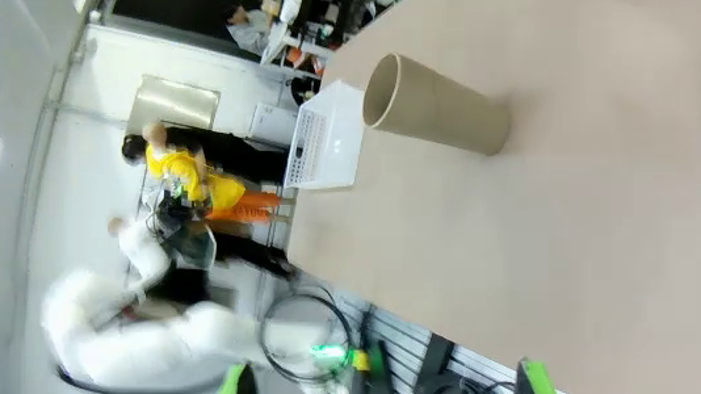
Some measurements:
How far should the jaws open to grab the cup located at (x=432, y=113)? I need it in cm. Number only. 7.1
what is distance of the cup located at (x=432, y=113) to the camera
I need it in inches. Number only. 19.0
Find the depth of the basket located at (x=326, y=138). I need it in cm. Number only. 111.3
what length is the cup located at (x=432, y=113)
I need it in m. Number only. 0.171
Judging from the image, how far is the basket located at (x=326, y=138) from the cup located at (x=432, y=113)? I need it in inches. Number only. 26.2
